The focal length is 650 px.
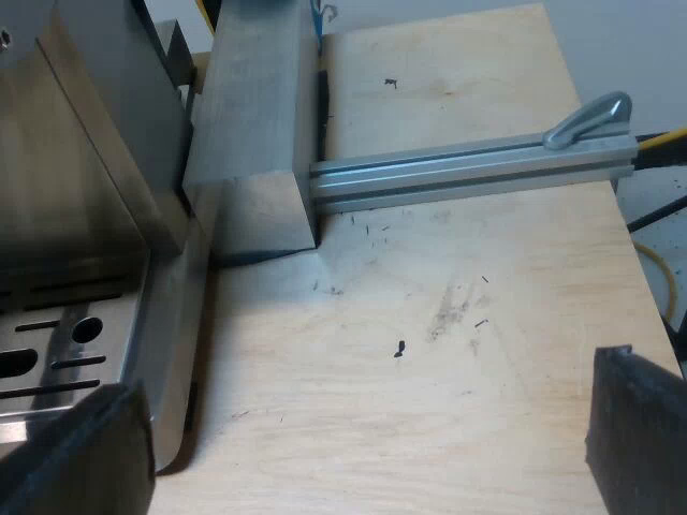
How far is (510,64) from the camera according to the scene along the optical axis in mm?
601

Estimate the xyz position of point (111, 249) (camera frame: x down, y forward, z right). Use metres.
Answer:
(-0.013, 0.434, -0.160)

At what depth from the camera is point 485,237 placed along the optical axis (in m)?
0.473

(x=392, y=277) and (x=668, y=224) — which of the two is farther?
(x=668, y=224)

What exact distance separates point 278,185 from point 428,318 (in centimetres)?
13.5

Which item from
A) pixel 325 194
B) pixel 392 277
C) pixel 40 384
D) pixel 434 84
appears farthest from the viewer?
pixel 434 84

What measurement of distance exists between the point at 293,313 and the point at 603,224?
226 millimetres

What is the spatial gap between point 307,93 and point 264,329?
0.208 metres

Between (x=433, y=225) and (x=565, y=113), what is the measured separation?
0.525 ft

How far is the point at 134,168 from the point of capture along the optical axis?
15.20 inches

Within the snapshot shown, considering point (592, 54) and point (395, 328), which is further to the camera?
point (592, 54)

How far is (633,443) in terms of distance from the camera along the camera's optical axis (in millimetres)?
95

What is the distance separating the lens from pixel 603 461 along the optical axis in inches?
4.20

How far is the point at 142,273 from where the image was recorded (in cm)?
42.2

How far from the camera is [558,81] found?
0.575 m

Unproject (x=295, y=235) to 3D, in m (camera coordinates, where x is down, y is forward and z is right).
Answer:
(-0.025, 0.478, -0.043)

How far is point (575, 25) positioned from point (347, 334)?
899mm

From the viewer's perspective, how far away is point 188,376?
404mm

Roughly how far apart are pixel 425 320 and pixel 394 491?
0.117 m

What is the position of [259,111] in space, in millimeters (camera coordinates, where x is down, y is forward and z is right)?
(-116, 481, -69)

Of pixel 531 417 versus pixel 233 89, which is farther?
pixel 233 89

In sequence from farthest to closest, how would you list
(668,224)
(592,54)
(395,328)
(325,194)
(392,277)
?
(668,224) → (592,54) → (325,194) → (392,277) → (395,328)

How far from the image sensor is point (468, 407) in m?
0.389
